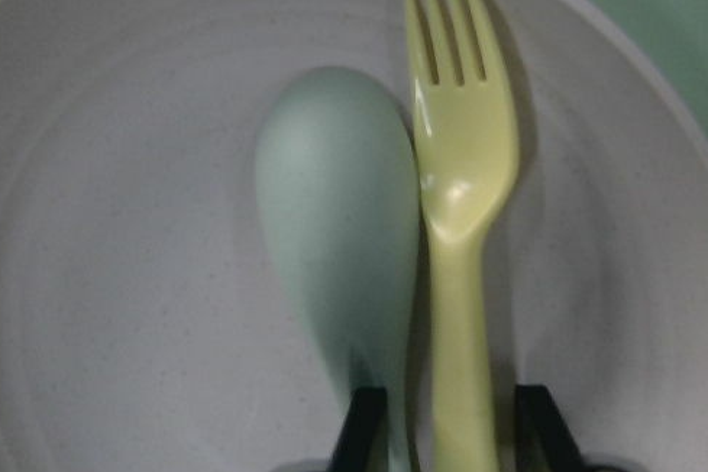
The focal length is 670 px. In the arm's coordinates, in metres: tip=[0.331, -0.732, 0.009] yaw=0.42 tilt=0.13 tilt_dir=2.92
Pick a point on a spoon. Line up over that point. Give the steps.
Spoon: at (335, 162)
Where the gripper would land: (448, 428)
Gap right in the picture ≈ -0.023 m
Gap up in the picture ≈ 0.064 m
Picture right, in the arm's axes = (cos(yaw), sin(yaw)) = (cos(0.42), sin(0.42)) = (0.913, 0.408)
Picture up, in the arm's axes = (-sin(yaw), cos(yaw)) = (-0.408, 0.913)
Move = gap right × picture right + gap up × picture up = -0.023 × (0.913, 0.408) + 0.064 × (-0.408, 0.913) = (-0.047, 0.049) m
Goal = tip + move = (0.331, -0.732) + (-0.047, 0.049) = (0.284, -0.683) m
Length of the move = √((-0.047)² + 0.049²) = 0.068 m
Lined up before the move (within 0.02 m)? 0.068 ≥ 0.02, so no
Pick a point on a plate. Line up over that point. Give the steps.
Plate: at (123, 358)
Where the gripper would land: (448, 428)
Gap right in the picture ≈ -0.080 m
Gap up in the picture ≈ 0.017 m
Picture right, in the arm's axes = (cos(yaw), sin(yaw)) = (cos(0.42), sin(0.42)) = (0.913, 0.408)
Picture up, in the arm's axes = (-sin(yaw), cos(yaw)) = (-0.408, 0.913)
Move = gap right × picture right + gap up × picture up = -0.080 × (0.913, 0.408) + 0.017 × (-0.408, 0.913) = (-0.080, -0.017) m
Goal = tip + move = (0.331, -0.732) + (-0.080, -0.017) = (0.251, -0.749) m
Length of the move = √((-0.080)² + (-0.017)²) = 0.082 m
Lined up before the move (within 0.02 m)? 0.082 ≥ 0.02, so no
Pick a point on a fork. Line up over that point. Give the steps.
Fork: at (464, 104)
Where the gripper would land: (448, 428)
Gap right in the picture ≈ 0.006 m
Gap up in the picture ≈ 0.076 m
Picture right, in the arm's axes = (cos(yaw), sin(yaw)) = (cos(0.42), sin(0.42)) = (0.913, 0.408)
Picture up, in the arm's axes = (-sin(yaw), cos(yaw)) = (-0.408, 0.913)
Move = gap right × picture right + gap up × picture up = 0.006 × (0.913, 0.408) + 0.076 × (-0.408, 0.913) = (-0.026, 0.072) m
Goal = tip + move = (0.331, -0.732) + (-0.026, 0.072) = (0.305, -0.660) m
Length of the move = √((-0.026)² + 0.072²) = 0.077 m
Lined up before the move (within 0.02 m)? 0.077 ≥ 0.02, so no
